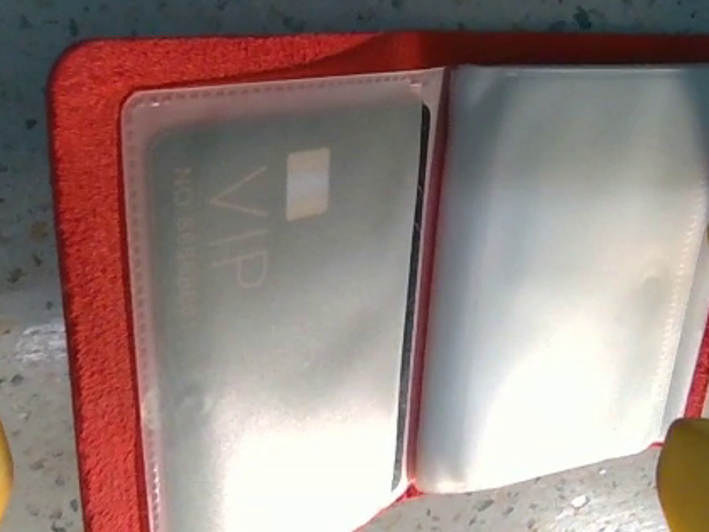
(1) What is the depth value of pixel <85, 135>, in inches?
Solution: approx. 3.1 in
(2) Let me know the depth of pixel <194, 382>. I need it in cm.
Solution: approx. 10.3 cm
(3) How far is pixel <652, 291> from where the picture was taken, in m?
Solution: approx. 0.155 m
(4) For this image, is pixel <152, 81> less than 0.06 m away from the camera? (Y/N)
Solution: N
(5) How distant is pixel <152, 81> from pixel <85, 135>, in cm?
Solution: approx. 1.1 cm
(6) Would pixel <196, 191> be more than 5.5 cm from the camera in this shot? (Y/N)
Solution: Y
